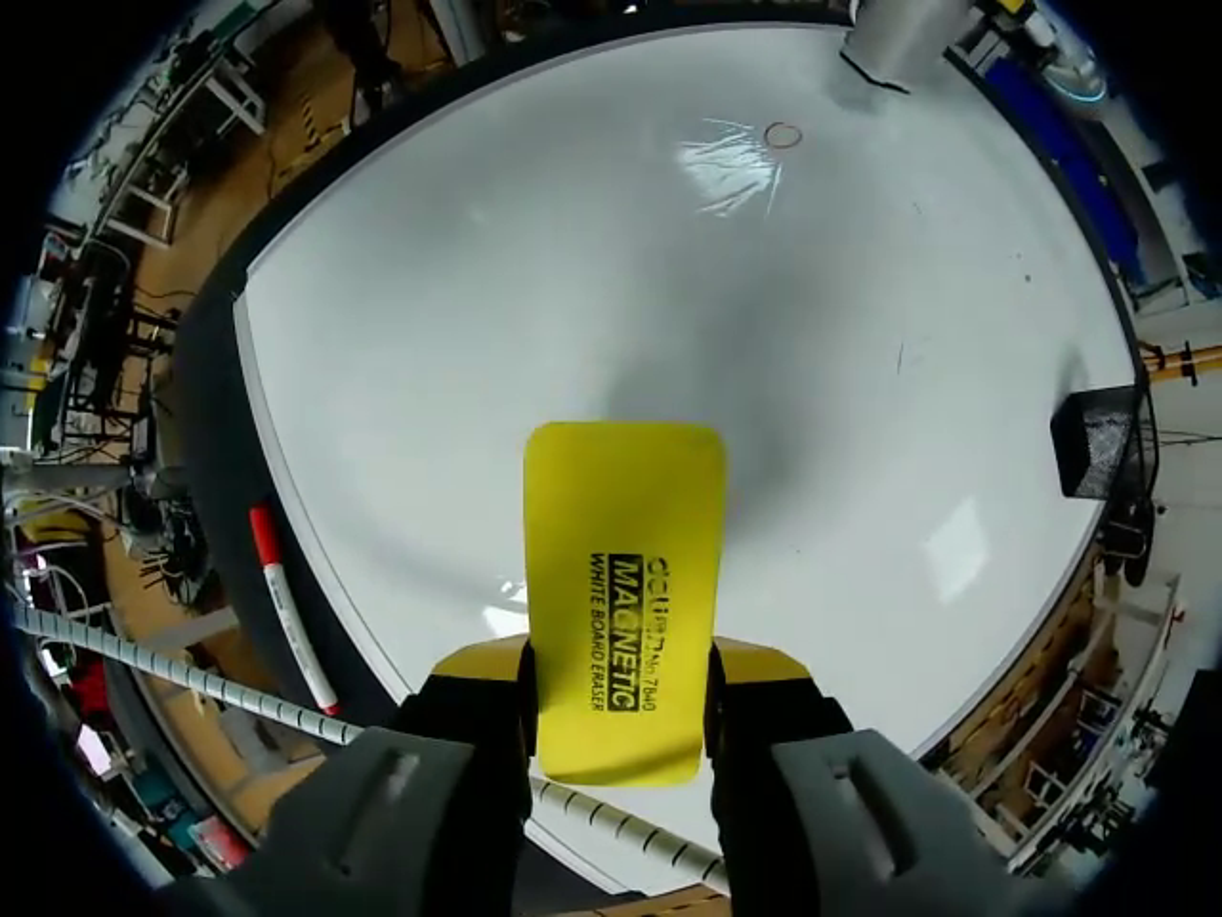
Query: Before I do anything, I need to know how wide the yellow eraser is.
Result: 0.047m
Query: Estimate the distance from the camera to the yellow eraser.
Result: 0.098m
Query: Distance between the marker located at 319,696 and the yellow eraser located at 625,497 please
Result: 0.258m
